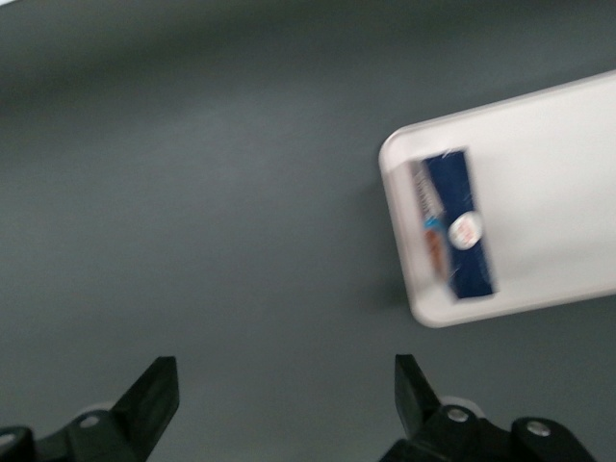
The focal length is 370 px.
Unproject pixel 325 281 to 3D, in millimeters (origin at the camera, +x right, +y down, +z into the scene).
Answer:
(19, 57, 467)

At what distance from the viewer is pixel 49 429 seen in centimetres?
50.6

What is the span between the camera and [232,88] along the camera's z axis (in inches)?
16.74

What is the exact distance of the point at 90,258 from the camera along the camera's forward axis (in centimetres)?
46.9

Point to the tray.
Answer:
[557, 164]

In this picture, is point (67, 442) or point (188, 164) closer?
point (67, 442)

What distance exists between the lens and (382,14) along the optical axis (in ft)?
1.31

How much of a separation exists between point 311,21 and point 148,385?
0.40 metres

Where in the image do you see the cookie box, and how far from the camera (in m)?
(457,237), 0.358 m

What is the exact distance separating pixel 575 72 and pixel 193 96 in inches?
16.66

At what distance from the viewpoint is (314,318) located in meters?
0.47

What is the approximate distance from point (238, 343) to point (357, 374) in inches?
6.30

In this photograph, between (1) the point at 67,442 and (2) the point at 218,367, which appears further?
(2) the point at 218,367

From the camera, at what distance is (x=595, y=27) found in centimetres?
39.6

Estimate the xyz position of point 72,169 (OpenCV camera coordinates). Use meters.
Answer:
(-0.290, -0.081, 0.452)

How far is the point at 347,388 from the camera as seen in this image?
0.49 m

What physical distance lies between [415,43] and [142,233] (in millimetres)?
388

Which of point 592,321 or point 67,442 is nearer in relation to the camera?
point 67,442

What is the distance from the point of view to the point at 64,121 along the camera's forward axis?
443 millimetres
